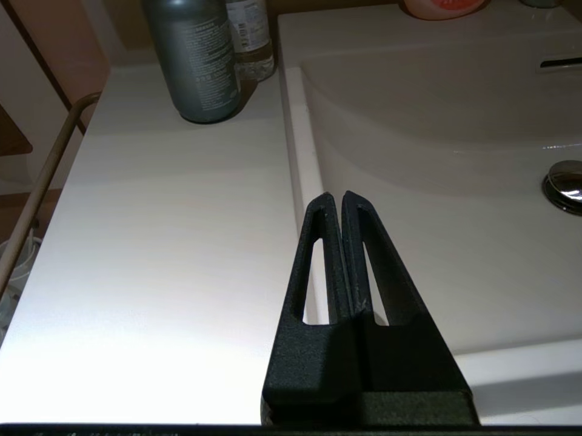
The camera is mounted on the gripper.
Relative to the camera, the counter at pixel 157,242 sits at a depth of 34.1 cm.
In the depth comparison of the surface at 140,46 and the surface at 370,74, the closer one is the surface at 370,74.
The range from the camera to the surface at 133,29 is 50.3 cm.
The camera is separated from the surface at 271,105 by 46.1 cm.
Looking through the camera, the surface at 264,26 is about 45.5 cm away.
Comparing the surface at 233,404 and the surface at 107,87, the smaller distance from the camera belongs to the surface at 233,404.
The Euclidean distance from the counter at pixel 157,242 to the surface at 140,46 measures 31.1 cm.
